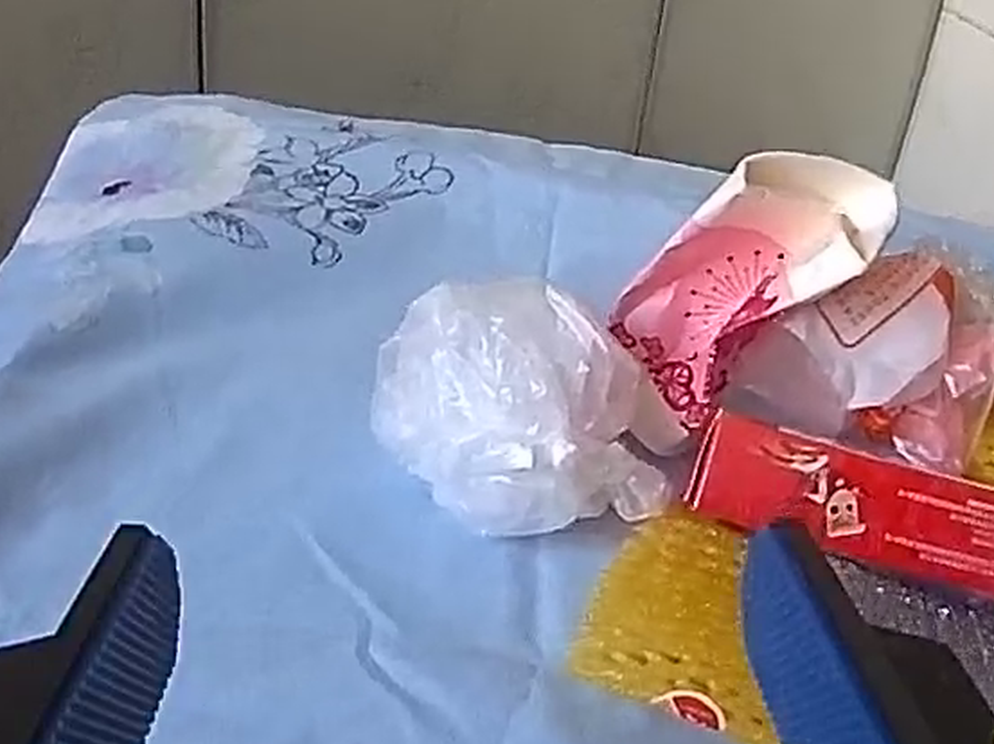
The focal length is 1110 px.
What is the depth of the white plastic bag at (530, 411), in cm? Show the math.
Actual size ≈ 5.4 cm
Endpoints: (441, 501), (608, 335)
Apparent size = √((608 - 441)² + (501 - 335)²) = 235 px
Depth = focal length × actual size / apparent size = 1110 × 5.4 / 235 = 25.5 cm
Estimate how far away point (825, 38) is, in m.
1.047
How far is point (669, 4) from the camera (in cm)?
93.1
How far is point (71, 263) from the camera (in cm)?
31.5
